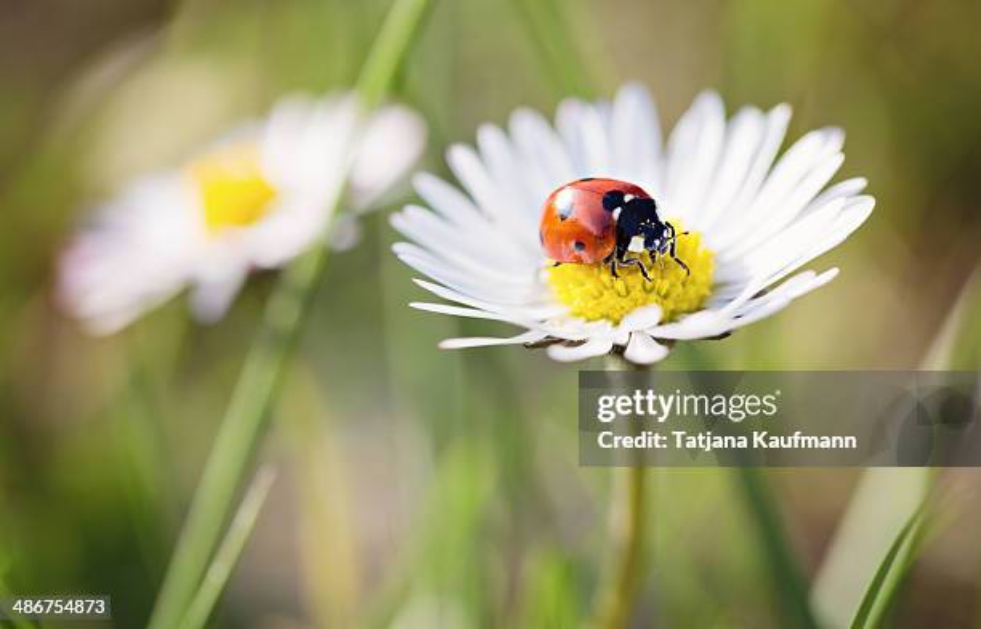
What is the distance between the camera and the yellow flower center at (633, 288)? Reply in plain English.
Depth: 8.1 cm.
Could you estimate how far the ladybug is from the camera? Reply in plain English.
Somewhere near 8.0 cm.
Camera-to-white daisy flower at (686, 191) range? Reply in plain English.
The camera is 8.7 cm from the white daisy flower at (686, 191).
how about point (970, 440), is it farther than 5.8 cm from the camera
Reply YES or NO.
YES
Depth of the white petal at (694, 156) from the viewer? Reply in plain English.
The white petal at (694, 156) sits about 8.7 cm away.
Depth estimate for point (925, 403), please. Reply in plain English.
I'd say 8.5 cm.
